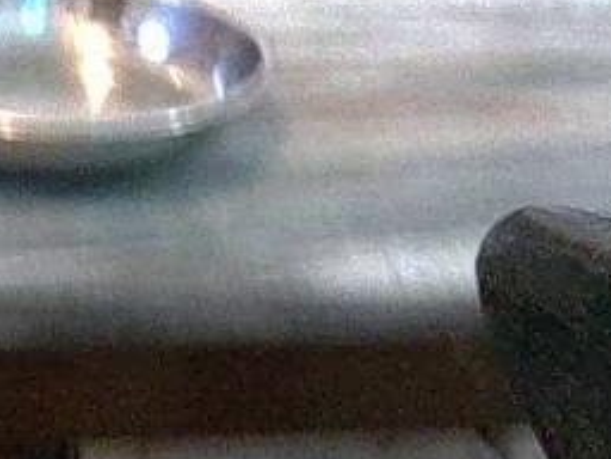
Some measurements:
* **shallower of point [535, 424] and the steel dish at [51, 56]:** Point [535, 424]
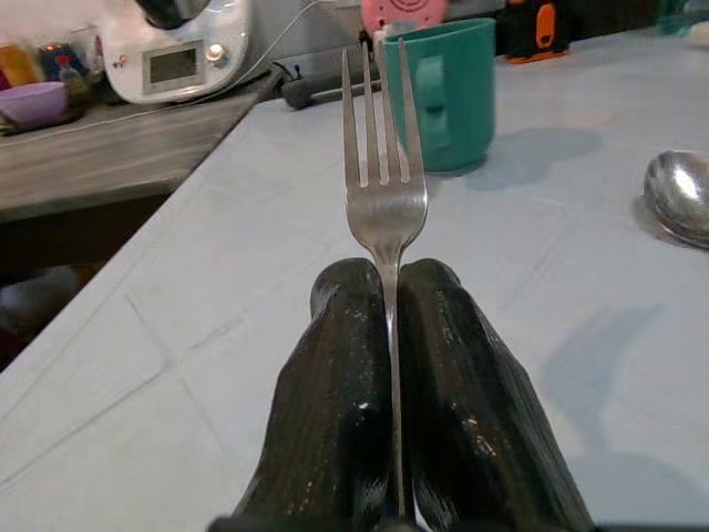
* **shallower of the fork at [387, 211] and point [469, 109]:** The fork at [387, 211]
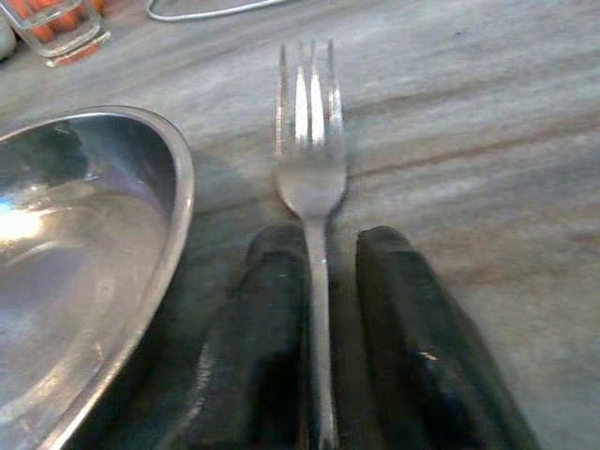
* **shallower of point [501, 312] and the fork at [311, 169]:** Point [501, 312]
